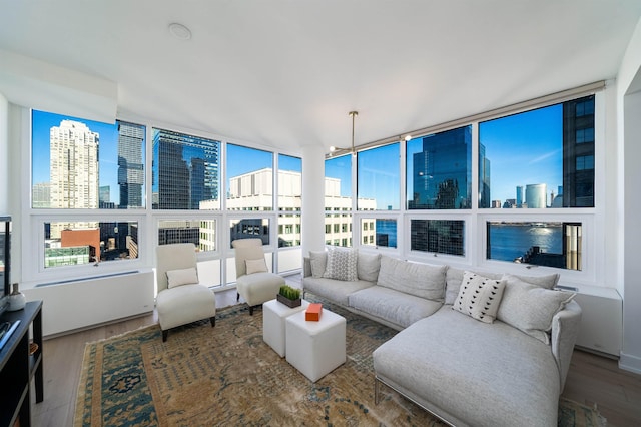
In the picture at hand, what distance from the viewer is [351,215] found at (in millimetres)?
5328

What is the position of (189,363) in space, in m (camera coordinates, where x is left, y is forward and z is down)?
(1.26, 2.27, 1.44)

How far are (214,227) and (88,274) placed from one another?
1.76 m

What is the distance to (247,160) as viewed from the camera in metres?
4.83

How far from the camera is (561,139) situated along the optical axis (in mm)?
2898

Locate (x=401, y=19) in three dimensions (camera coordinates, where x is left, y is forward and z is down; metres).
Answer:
(-0.59, 1.73, -1.42)

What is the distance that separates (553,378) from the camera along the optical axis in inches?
59.4

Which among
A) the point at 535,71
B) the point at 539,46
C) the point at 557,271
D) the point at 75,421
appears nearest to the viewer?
the point at 75,421

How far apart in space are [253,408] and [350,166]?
460cm

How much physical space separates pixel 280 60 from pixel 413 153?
118 inches

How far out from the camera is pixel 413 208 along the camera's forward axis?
432cm

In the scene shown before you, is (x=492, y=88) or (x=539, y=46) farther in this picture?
(x=492, y=88)

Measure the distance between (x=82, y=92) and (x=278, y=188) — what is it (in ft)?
10.9

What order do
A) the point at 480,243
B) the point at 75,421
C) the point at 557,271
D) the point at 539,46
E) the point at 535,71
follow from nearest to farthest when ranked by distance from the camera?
the point at 75,421
the point at 539,46
the point at 535,71
the point at 557,271
the point at 480,243

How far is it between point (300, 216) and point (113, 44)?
4090 millimetres

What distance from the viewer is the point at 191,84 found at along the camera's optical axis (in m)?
2.60

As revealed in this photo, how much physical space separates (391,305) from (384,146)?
3254 mm

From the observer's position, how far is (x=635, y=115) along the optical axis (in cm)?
221

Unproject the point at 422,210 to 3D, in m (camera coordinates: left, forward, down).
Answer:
(-1.79, 4.16, -0.04)

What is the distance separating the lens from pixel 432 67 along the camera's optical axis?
2285mm

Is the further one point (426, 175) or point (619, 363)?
point (426, 175)

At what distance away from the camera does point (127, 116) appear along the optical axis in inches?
135

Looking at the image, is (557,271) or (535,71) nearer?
(535,71)
